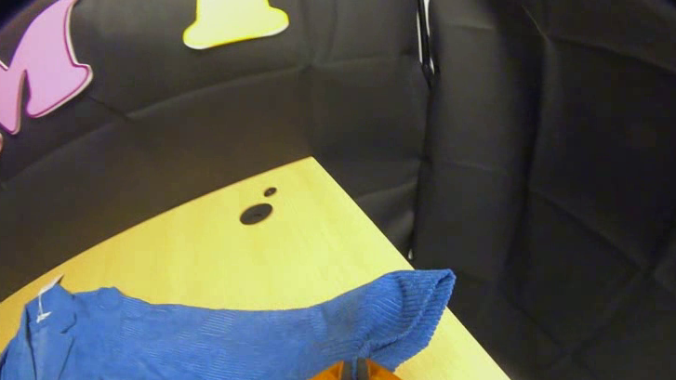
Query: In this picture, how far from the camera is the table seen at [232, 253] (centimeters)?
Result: around 36.8cm
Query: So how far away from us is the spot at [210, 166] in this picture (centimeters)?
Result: around 52.4cm
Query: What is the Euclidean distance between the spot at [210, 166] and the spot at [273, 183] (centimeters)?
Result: around 12.9cm
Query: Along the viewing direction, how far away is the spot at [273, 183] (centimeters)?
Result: around 53.1cm
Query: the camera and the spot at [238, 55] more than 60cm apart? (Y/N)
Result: N
